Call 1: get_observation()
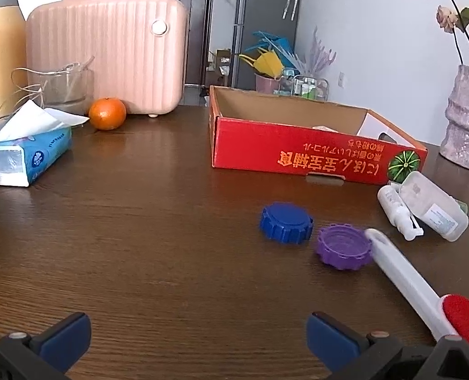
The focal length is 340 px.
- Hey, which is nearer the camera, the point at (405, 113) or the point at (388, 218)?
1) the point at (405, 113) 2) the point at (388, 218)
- 2) the point at (388, 218)
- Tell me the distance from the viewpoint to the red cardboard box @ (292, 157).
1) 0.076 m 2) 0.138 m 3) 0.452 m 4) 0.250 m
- 3) 0.452 m
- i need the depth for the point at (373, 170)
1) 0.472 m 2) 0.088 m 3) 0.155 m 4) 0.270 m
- 1) 0.472 m
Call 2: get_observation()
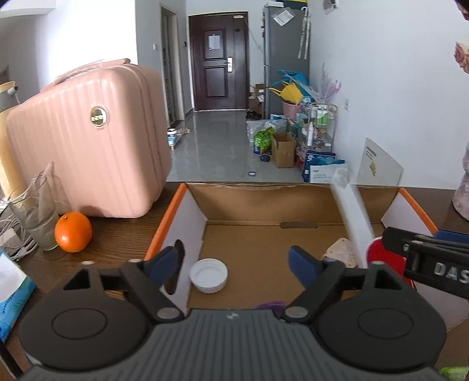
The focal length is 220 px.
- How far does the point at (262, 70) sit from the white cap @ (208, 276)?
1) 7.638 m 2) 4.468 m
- 2) 4.468 m
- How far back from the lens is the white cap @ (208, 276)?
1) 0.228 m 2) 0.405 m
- 1) 0.228 m
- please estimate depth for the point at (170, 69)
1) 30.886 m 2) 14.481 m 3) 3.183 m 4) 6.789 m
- 3) 3.183 m
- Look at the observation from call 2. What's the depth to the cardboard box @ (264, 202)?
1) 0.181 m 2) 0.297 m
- 2) 0.297 m
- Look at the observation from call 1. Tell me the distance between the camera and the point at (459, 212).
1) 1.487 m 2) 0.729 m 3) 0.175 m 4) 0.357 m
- 4) 0.357 m
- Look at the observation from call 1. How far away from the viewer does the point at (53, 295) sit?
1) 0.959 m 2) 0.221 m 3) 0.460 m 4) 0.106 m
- 2) 0.221 m
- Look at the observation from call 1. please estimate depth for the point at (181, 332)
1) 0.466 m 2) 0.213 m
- 2) 0.213 m
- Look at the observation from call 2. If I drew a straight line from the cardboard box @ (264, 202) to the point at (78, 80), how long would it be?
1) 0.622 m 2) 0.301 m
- 2) 0.301 m
